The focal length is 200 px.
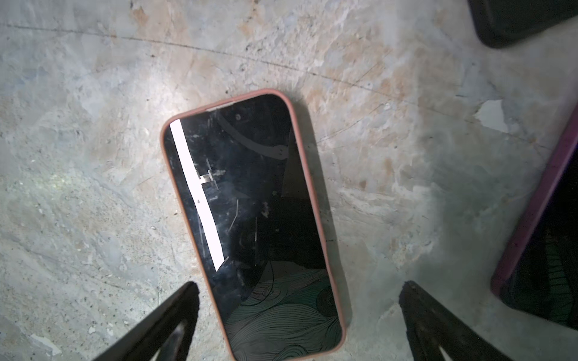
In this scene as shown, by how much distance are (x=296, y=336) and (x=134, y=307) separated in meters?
0.108

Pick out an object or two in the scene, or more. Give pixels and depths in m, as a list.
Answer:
- worktop [78, 188]: 0.125 m
- pink-edged phone [250, 224]: 0.117 m

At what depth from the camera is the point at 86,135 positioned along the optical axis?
0.397 feet

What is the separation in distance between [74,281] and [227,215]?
0.116 metres

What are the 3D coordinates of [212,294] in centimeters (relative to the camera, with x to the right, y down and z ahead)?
(-5.2, 6.6, 12.3)

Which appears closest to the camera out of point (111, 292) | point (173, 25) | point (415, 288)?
point (415, 288)

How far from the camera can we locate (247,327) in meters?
0.127

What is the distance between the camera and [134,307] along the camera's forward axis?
0.135 metres

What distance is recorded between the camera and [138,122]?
119mm

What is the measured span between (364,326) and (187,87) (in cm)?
17.7

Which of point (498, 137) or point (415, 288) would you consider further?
point (498, 137)

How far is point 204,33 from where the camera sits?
0.112 metres

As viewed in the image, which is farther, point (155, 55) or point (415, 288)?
point (155, 55)

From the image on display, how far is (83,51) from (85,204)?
0.084m

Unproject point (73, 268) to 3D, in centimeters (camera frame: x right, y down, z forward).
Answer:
(-14.6, 5.5, 13.2)

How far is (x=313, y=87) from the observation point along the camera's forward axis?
0.115 m

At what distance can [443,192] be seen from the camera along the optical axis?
12.0cm

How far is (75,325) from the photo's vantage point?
13.7cm
